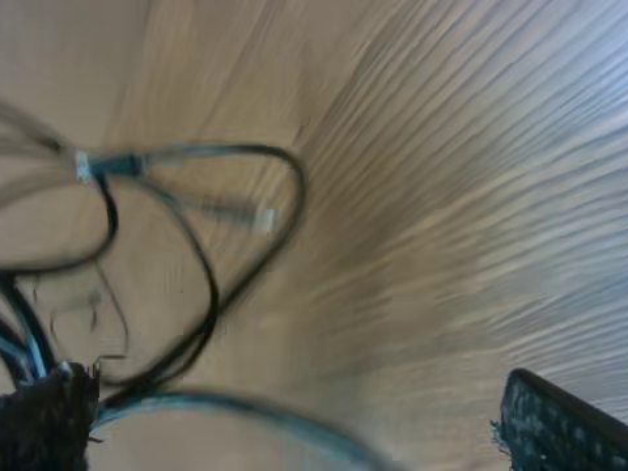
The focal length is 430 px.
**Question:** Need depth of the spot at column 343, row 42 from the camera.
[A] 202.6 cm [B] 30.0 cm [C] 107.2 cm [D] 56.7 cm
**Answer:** B

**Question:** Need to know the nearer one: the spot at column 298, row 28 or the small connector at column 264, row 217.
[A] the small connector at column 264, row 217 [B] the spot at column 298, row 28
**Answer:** B

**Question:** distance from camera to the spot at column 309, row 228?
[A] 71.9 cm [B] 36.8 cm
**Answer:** B

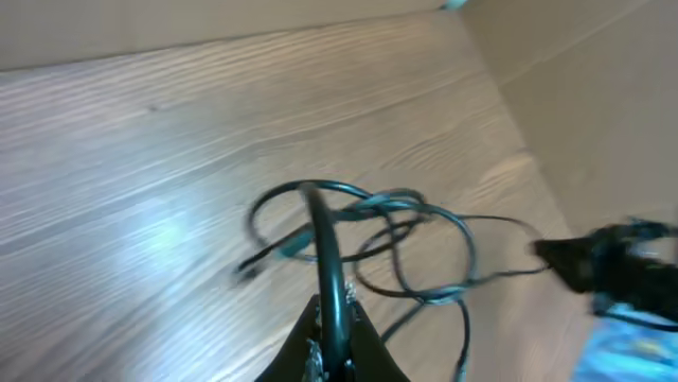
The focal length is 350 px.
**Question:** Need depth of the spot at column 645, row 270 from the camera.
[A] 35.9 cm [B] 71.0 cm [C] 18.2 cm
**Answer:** A

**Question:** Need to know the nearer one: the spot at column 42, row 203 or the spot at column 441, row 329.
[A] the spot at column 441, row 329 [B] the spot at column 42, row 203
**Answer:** B

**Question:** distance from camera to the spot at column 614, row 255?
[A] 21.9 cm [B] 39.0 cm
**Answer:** B

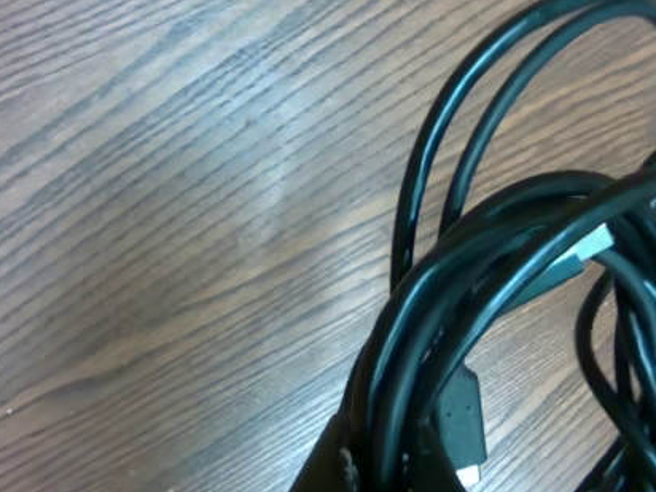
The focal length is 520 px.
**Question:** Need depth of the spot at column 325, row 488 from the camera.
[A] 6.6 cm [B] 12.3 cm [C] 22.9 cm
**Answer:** A

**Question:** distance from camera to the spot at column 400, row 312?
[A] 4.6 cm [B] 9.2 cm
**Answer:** B

